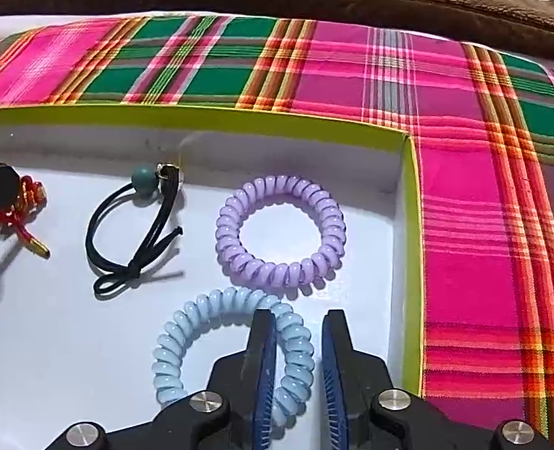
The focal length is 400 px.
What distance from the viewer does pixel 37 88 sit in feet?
0.83

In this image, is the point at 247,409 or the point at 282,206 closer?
the point at 247,409

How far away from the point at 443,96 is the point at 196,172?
150 millimetres

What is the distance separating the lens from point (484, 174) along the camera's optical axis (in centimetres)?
17.9

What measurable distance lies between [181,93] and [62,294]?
139 mm

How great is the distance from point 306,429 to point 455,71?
9.06 inches

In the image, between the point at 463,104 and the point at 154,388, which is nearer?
the point at 154,388

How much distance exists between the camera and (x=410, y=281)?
0.12 metres

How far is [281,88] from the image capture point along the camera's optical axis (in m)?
0.23

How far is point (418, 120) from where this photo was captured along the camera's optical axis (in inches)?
8.20

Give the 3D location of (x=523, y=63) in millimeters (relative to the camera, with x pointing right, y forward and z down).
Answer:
(181, 241, -120)

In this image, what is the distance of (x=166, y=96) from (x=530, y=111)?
0.23 meters

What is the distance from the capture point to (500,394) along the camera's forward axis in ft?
0.39

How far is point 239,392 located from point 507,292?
0.12m

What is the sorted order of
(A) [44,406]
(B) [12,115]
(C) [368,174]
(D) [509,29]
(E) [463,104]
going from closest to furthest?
(A) [44,406] → (C) [368,174] → (B) [12,115] → (E) [463,104] → (D) [509,29]

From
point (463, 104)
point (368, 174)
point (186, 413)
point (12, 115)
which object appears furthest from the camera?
point (463, 104)

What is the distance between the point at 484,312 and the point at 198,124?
14.2cm

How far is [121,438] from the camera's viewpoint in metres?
0.07

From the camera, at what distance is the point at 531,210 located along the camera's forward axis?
6.51 inches

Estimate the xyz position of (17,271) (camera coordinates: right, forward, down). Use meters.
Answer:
(-0.118, 0.155, 0.021)

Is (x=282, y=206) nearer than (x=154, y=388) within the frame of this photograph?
No

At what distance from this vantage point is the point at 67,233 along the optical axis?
16.7 cm

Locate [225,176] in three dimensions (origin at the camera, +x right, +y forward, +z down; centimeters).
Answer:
(-2.3, 18.0, -2.2)
